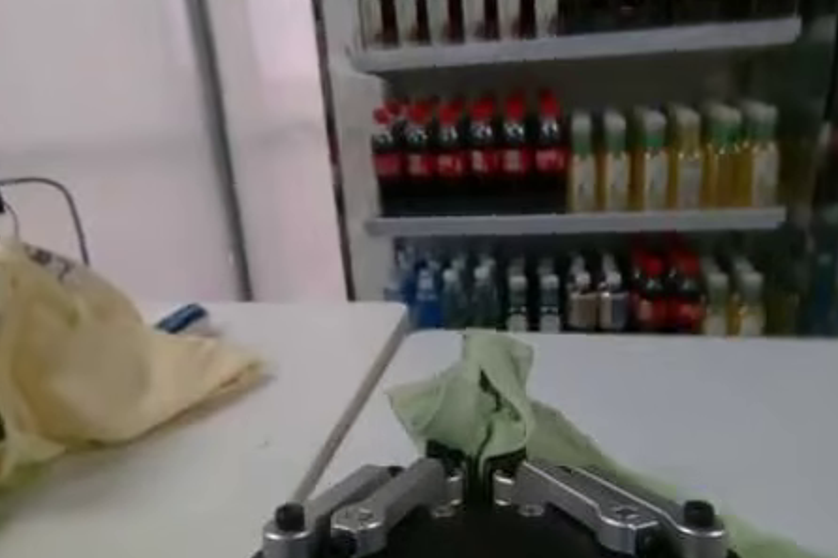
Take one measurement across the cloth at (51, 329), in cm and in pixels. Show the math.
Real size ~ 15.0 cm
Endpoints: (21, 244), (93, 444)
Size in pixels = sqrt((93 - 21)**2 + (444 - 244)**2) = 213 px
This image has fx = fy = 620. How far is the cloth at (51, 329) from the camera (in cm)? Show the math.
Distance = focal length * real size / size in pixels = 620 * 15.0 / 213 = 43.7 cm
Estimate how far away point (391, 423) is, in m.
0.462
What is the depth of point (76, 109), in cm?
219.9
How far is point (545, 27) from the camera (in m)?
1.273
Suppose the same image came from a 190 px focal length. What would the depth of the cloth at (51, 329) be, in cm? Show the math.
Distance = focal length * real size / size in pixels = 190 * 15.0 / 213 = 13.4 cm
